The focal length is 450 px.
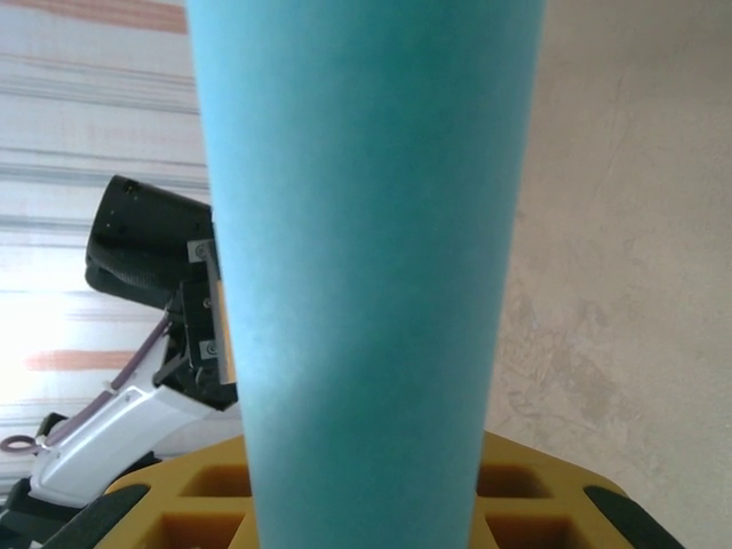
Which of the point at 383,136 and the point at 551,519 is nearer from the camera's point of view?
the point at 383,136

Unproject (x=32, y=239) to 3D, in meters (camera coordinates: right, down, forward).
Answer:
(-0.481, -0.047, 0.650)

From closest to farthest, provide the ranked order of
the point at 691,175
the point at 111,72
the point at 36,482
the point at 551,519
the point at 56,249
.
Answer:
the point at 551,519, the point at 691,175, the point at 36,482, the point at 111,72, the point at 56,249

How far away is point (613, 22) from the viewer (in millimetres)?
319

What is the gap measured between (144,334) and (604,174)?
66.2 centimetres

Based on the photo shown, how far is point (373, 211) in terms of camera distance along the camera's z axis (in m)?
0.039

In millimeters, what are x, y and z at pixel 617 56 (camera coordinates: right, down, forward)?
(179, -152, 315)

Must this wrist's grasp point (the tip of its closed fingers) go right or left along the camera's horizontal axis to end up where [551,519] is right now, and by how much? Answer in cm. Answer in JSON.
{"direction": "right", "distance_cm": 2.4}

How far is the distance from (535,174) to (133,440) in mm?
405

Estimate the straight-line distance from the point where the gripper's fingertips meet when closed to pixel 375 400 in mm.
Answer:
55

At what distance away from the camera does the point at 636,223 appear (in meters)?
0.294

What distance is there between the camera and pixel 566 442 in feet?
1.157

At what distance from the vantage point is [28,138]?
1.970ft

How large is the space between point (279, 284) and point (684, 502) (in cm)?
31.5

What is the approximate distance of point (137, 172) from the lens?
2.108 feet

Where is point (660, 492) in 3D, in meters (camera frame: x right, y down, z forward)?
(0.180, 0.134, 0.270)

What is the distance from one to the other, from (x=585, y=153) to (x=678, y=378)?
0.570ft

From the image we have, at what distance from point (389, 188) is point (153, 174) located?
69.8 centimetres

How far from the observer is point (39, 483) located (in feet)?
1.177

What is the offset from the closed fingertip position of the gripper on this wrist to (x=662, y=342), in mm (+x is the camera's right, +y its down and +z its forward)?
(182, 9, 178)

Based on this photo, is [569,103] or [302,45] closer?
[302,45]

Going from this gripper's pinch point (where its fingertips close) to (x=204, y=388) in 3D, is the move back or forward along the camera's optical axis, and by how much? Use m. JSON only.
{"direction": "forward", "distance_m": 0.222}

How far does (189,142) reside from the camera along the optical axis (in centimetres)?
65.3

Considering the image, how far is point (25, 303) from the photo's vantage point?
0.658m

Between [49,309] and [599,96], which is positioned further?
[49,309]

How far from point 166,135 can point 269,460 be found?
2.254ft

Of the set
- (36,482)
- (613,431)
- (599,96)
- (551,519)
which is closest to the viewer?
(551,519)
